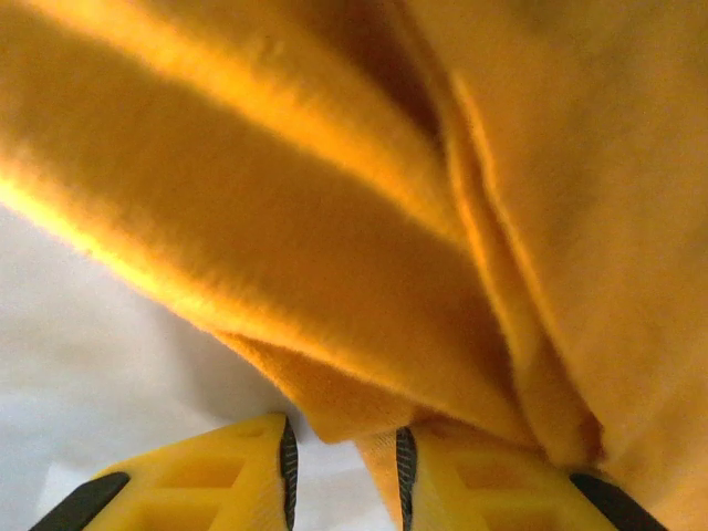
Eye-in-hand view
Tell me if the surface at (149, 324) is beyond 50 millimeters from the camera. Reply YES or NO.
YES
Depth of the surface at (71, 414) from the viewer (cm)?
That's 8.6 centimeters.
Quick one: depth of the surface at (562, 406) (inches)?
Around 2.7 inches.
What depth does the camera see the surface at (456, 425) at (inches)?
Approximately 3.0 inches.
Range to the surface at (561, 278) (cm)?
6.4 centimeters or so.
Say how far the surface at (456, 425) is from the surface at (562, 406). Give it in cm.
Close to 1.8 centimeters.
